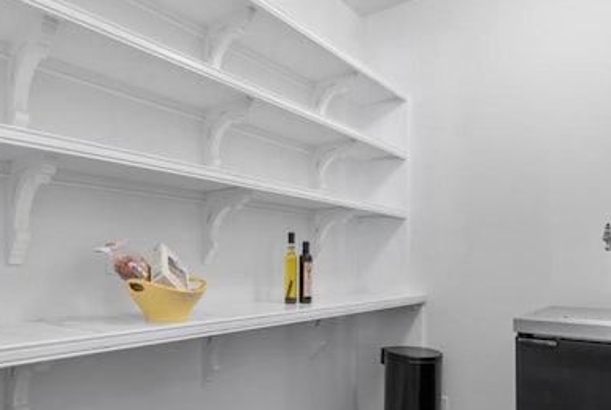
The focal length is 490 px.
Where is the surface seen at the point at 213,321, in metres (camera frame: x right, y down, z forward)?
(-0.27, 0.34, 1.40)

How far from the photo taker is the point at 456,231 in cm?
262

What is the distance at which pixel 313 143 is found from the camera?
8.09 feet

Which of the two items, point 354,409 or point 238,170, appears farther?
point 354,409

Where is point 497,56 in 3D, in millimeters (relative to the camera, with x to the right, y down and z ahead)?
(901, -702, 2608)

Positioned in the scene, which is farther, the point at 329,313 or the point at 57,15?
the point at 329,313

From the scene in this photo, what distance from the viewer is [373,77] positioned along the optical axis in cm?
249

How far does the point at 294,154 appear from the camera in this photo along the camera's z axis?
7.84 ft

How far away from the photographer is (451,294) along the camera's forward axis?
2.60 m

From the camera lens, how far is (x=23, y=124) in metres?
1.18

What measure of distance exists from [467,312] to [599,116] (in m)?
1.02

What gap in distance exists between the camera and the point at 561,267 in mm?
2343

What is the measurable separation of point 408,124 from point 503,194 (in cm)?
62

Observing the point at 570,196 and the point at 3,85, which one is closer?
the point at 3,85

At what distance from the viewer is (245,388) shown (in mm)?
2000

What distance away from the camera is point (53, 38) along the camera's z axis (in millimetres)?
1188

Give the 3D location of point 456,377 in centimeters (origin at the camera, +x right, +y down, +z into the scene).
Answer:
(74, 87, 253)

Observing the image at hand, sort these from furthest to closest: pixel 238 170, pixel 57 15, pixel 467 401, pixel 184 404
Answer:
1. pixel 467 401
2. pixel 238 170
3. pixel 184 404
4. pixel 57 15

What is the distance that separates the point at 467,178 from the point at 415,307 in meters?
0.71

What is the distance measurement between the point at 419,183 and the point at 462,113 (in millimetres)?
397

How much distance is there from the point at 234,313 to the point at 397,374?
1.11 metres

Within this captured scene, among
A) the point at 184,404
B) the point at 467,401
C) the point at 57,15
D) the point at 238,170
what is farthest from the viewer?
the point at 467,401

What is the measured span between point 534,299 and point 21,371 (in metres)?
2.15
